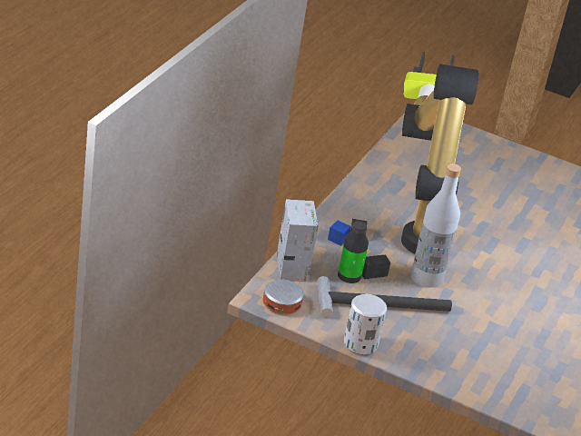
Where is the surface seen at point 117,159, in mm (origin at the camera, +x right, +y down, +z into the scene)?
(-380, -129, 3186)

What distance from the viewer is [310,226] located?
122.90 inches

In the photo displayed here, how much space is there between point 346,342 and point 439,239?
0.330 meters

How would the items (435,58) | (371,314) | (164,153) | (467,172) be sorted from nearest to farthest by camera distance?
(371,314)
(164,153)
(467,172)
(435,58)

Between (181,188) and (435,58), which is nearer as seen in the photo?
(181,188)

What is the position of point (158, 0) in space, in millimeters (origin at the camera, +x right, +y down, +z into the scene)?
(-544, -895, 5968)

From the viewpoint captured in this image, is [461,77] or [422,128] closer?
[461,77]

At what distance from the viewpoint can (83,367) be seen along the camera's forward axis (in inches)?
135.56

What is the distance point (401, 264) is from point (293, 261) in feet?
0.930

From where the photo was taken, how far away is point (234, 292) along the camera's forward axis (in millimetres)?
4276

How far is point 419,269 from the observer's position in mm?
3240

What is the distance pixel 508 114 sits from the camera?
5.403 meters

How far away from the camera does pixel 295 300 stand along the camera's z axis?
3.097 m

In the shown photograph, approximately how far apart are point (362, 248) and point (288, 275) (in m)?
0.175

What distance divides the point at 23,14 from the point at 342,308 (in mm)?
2984

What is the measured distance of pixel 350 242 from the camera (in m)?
3.174

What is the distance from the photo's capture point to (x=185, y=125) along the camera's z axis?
11.372 feet
